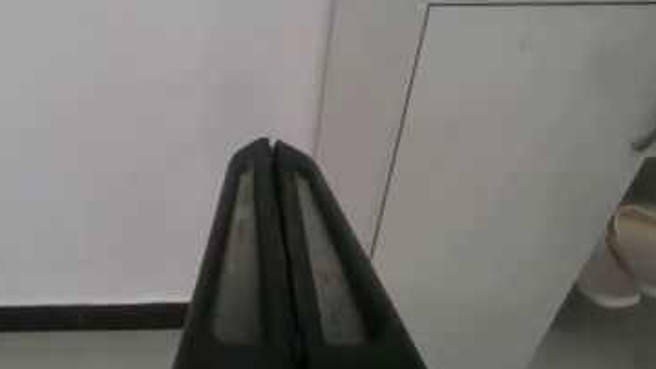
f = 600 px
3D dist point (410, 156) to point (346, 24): 18 cm.
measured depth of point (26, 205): 72 cm.
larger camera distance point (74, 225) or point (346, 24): Point (74, 225).
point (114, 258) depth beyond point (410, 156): 33 cm.
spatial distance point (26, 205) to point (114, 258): 14 cm.
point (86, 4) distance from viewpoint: 59 cm.
